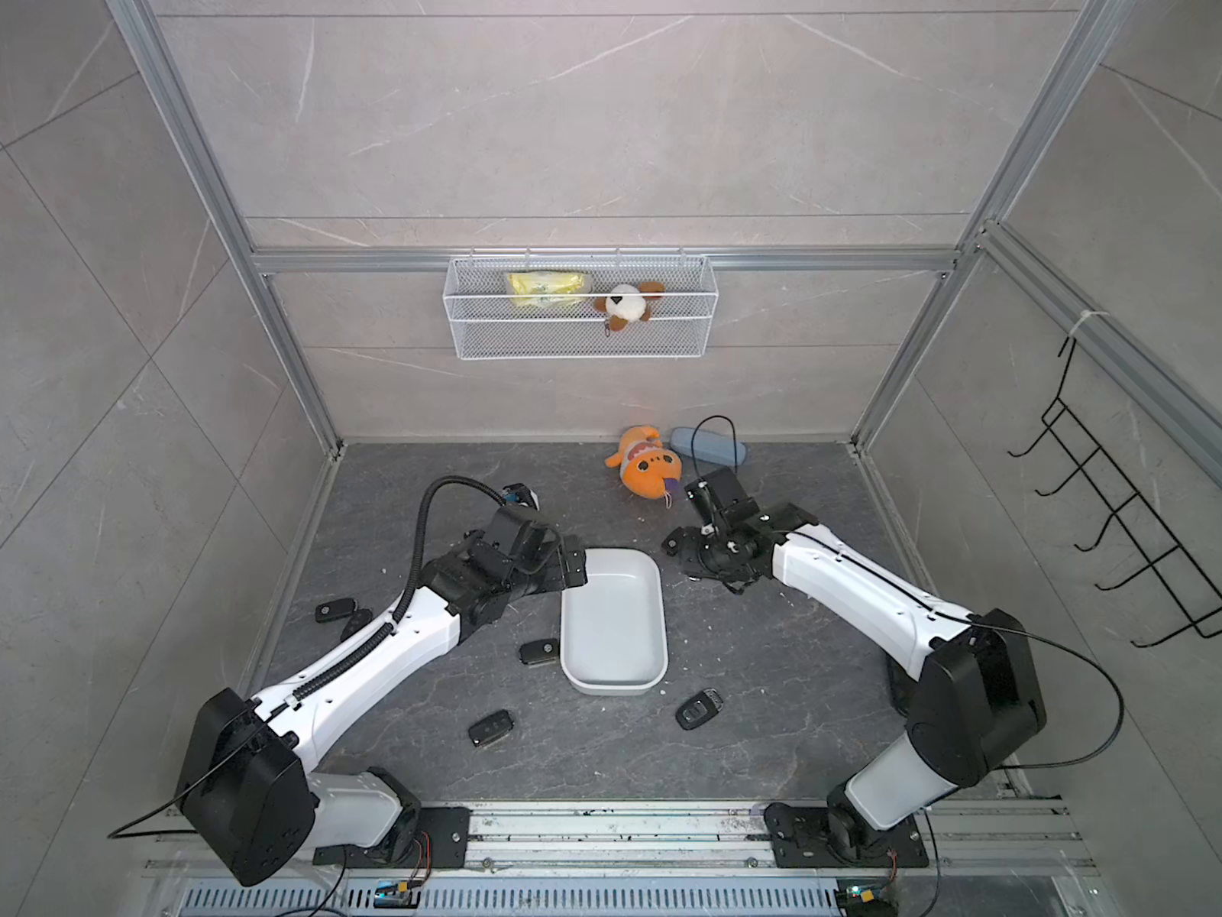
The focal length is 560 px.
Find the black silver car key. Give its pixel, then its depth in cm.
(692, 713), 84.5 cm
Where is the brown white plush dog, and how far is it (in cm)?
(619, 313), 87.4 cm
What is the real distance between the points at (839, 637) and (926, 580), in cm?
27.3
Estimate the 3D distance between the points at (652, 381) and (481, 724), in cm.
73.1
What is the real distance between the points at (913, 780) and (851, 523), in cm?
62.0
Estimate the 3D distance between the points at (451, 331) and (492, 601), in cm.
52.1
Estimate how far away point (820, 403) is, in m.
1.20
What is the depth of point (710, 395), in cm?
118.3
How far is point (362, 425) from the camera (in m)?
1.24
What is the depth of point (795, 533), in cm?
59.8
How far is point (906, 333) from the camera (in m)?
1.07
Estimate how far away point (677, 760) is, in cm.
81.6
